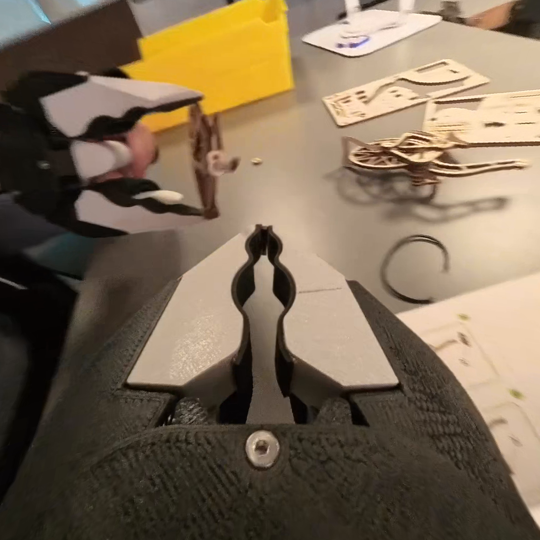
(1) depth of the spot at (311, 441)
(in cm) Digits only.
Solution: 5.3
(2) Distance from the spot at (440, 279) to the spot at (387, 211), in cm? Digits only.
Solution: 7.3
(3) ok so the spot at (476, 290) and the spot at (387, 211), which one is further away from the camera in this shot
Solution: spot at (387, 211)
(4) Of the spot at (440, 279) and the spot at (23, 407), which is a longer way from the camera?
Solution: spot at (23, 407)
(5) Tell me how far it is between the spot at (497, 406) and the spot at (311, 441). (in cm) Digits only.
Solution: 13.0
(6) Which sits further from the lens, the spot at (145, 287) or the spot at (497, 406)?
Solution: spot at (145, 287)
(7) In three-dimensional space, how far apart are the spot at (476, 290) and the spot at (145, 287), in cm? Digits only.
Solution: 25.1
